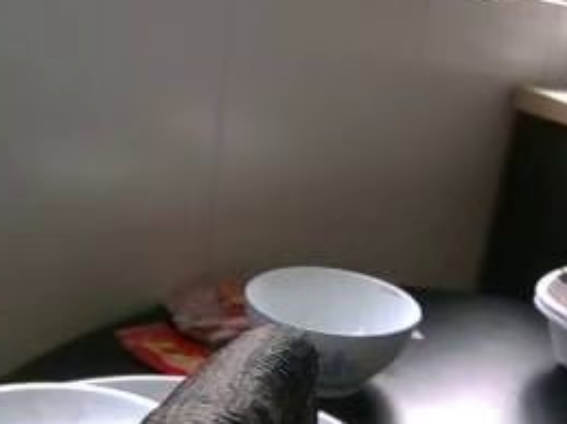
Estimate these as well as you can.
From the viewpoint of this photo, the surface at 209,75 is 0.596m away.
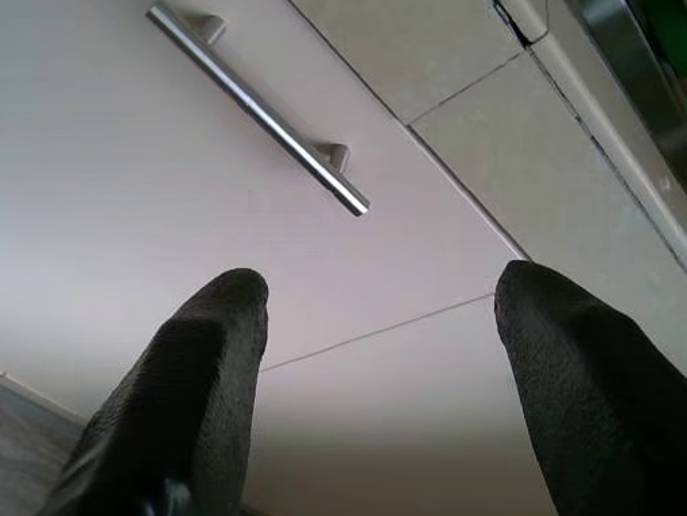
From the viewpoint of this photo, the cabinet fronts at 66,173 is 0.373m away.
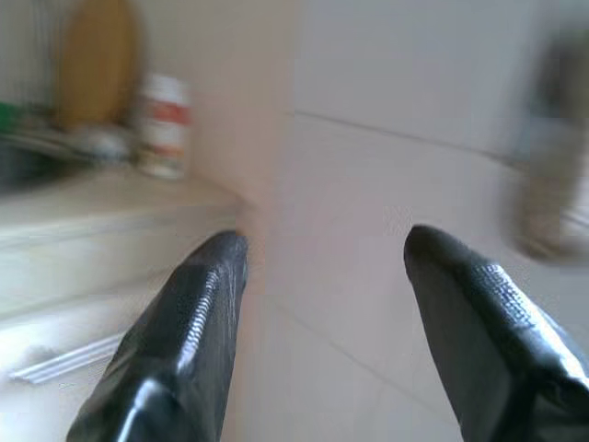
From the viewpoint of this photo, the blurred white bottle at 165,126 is 0.478m away.
